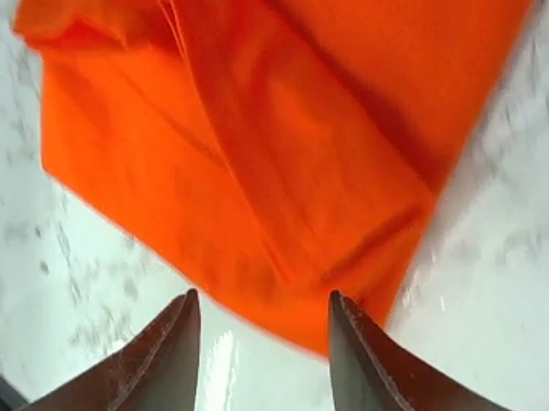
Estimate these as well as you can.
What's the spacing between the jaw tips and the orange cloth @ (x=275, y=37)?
11.9 centimeters.
